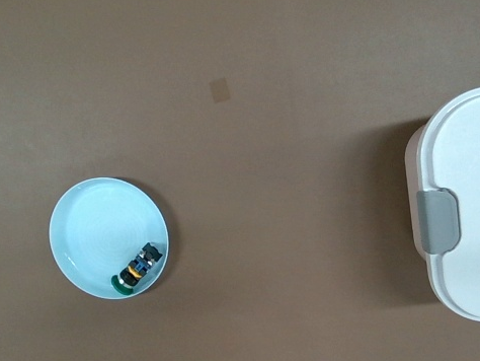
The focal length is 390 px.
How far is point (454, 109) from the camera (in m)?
0.372
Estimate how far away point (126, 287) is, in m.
0.580
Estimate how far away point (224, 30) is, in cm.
52.1
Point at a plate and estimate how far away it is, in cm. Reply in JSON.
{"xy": [103, 221], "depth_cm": 59.2}
